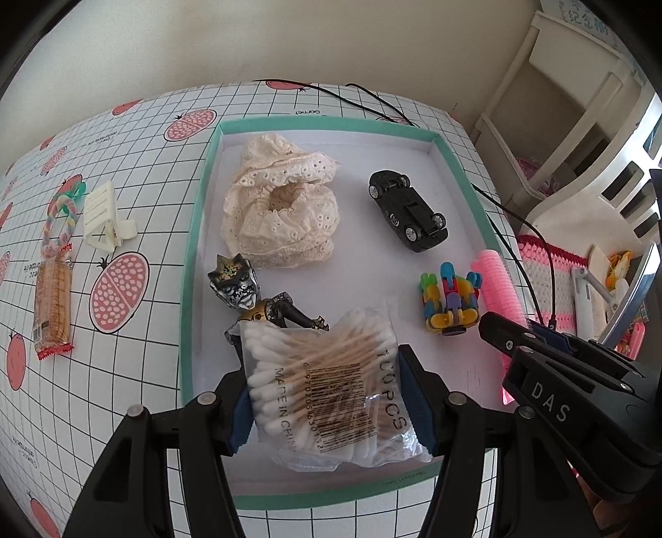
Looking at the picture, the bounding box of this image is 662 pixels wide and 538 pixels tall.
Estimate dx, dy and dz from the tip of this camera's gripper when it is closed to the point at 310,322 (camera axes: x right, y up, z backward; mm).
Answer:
(-11, 13, -14)

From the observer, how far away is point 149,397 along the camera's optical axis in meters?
0.13

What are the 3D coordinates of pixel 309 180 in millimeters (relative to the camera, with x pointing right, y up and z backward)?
(-14, 69, -159)

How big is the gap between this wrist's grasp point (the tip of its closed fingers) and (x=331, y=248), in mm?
67

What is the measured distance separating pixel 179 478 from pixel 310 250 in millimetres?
180

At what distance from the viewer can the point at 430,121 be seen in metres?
0.29

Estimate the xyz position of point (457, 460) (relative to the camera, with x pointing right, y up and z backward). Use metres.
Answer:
(0.033, -0.046, -0.048)

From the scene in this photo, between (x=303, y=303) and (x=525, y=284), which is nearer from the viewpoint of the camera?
(x=303, y=303)

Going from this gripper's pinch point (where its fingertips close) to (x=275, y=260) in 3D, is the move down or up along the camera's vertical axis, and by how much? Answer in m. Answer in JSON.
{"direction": "up", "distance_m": 0.050}

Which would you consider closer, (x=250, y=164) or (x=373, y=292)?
(x=250, y=164)

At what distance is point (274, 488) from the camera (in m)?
0.12

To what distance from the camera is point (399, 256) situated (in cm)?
18.8

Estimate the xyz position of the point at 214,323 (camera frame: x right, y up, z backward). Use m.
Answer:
(-0.075, -0.025, -0.152)

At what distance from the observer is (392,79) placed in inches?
12.86

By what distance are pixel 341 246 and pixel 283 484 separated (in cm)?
16.9

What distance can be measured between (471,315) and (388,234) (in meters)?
0.09

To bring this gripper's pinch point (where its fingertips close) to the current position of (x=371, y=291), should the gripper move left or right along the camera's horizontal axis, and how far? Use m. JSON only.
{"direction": "right", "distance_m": 0.029}

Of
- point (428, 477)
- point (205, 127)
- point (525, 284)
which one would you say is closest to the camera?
point (428, 477)

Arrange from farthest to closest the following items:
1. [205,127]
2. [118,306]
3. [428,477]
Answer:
[205,127], [118,306], [428,477]

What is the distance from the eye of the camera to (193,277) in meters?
0.14

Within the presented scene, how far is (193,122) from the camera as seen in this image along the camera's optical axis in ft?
0.76

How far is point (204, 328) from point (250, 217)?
0.08 meters

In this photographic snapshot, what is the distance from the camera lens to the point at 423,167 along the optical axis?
0.775 feet

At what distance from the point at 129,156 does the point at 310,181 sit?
24.1cm

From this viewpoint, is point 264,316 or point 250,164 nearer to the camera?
point 264,316

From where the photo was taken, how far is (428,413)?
7.2 centimetres

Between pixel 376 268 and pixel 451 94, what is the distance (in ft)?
1.37
